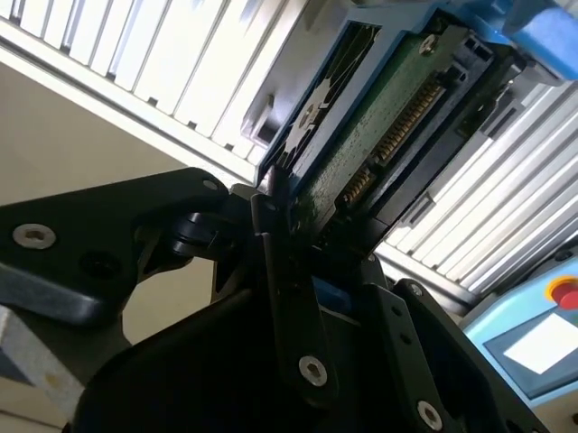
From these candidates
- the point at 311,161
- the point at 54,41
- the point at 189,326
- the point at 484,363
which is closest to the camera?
the point at 189,326

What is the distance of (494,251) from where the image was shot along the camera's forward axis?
0.41 meters

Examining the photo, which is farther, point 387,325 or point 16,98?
point 16,98

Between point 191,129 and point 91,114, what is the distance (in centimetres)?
9.5

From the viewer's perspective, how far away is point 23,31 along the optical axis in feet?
0.99

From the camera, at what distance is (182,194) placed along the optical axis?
4.00 inches

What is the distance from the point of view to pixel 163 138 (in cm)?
34.7

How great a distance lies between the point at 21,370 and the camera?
0.208 ft

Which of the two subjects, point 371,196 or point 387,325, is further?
point 371,196

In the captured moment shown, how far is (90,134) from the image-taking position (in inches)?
13.74

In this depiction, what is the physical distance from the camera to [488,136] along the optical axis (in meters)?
0.33

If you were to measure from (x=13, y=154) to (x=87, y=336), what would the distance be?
1.297 ft

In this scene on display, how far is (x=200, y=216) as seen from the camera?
104 mm

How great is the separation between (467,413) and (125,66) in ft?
1.15

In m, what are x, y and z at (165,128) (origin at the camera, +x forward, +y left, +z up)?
(0.345, 0.118, 0.083)

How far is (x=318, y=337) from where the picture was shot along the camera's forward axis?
75 mm

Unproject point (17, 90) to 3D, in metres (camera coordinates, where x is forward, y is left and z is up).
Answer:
(0.326, 0.248, 0.114)

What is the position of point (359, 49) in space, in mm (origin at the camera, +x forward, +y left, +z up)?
(153, -31, 71)

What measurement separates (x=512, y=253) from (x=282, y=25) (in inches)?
13.90

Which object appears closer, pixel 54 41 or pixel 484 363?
pixel 484 363

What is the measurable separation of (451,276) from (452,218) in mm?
84

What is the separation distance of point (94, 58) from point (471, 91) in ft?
1.08

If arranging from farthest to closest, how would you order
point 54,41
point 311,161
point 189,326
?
point 54,41, point 311,161, point 189,326
